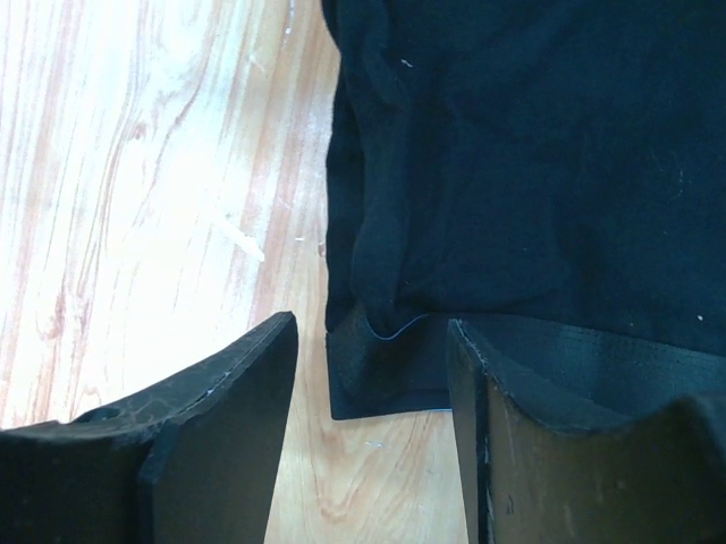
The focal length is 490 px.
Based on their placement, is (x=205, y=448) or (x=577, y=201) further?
(x=577, y=201)

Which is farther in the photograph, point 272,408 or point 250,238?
point 250,238

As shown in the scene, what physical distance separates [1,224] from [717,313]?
0.250 metres

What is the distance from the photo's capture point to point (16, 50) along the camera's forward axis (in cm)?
17.3

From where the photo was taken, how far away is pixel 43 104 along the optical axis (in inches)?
6.82

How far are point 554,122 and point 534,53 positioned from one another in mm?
25

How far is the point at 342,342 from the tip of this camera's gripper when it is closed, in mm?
26

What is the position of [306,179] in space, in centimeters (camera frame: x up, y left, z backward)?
(3.3, 2.0, -17.6)

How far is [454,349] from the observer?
122 millimetres

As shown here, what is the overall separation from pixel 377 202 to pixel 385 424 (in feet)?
0.265

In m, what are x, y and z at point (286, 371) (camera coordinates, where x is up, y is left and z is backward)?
(-0.027, 0.020, -0.132)

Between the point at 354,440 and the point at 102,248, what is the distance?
0.368 feet

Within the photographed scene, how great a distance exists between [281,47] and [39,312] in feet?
0.414

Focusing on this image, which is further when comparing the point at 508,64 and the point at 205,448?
the point at 508,64

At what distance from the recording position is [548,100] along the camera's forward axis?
0.564ft

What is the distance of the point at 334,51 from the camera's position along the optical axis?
17.5cm

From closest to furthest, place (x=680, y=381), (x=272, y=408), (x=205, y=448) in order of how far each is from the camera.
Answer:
(x=205, y=448) < (x=272, y=408) < (x=680, y=381)

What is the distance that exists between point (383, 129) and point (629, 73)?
93mm

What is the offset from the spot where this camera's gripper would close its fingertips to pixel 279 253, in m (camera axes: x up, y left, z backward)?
(0.024, 0.032, -0.027)

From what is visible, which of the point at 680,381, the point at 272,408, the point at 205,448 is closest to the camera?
the point at 205,448

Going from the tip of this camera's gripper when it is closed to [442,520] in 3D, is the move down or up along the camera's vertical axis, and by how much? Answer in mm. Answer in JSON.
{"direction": "down", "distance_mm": 76}

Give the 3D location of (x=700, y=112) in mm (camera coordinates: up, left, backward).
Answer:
(58, -122, -168)

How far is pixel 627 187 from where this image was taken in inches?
6.74

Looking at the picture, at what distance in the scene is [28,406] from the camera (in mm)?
175

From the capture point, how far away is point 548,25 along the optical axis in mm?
168

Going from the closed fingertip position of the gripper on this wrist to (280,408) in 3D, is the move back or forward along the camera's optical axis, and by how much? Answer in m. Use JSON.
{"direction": "back", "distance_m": 0.023}

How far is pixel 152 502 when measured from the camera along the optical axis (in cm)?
6.2
